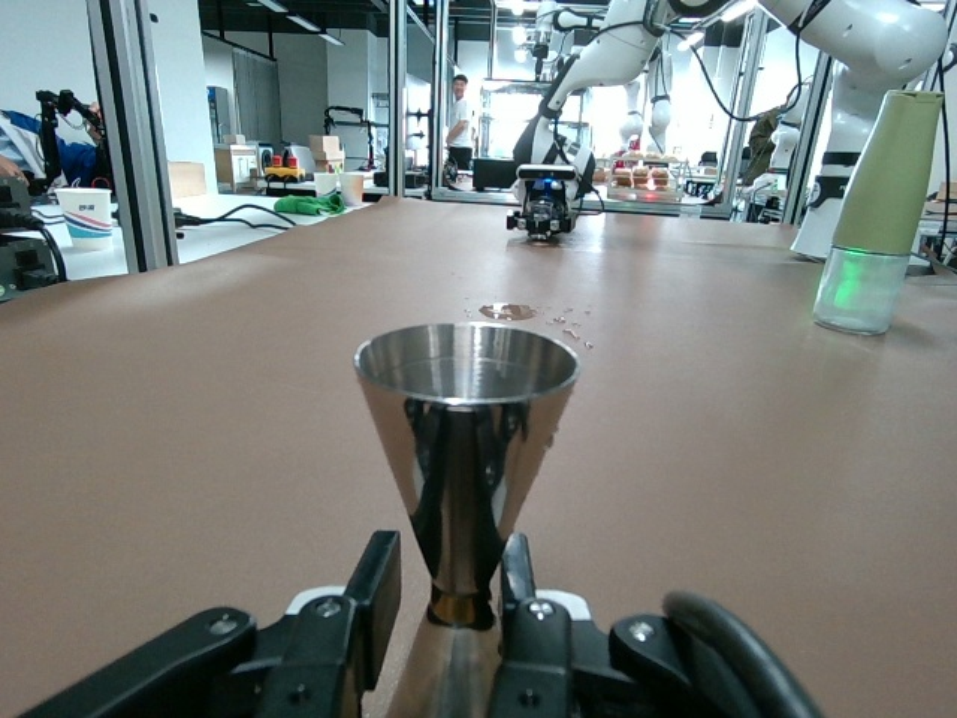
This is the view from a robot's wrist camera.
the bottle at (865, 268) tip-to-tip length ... 23.0 centimeters
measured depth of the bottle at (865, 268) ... 58.3 centimeters
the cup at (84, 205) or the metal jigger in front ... the metal jigger
